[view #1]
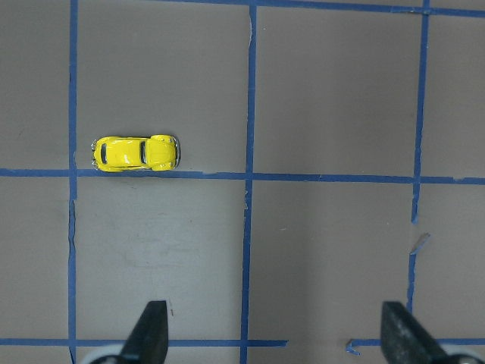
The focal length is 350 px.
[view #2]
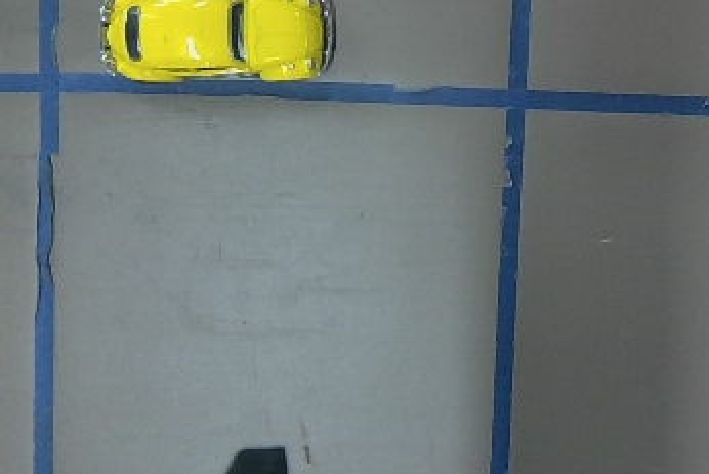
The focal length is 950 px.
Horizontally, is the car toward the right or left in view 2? left
